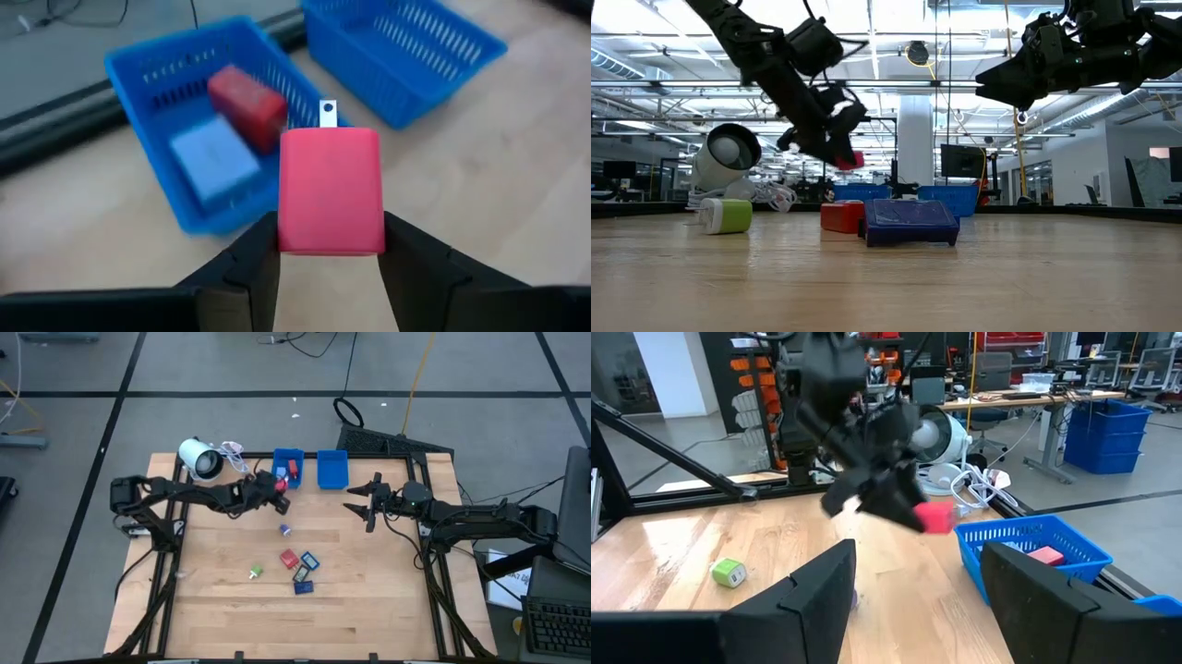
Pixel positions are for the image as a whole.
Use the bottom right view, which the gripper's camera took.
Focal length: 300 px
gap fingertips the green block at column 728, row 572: 0.37 m
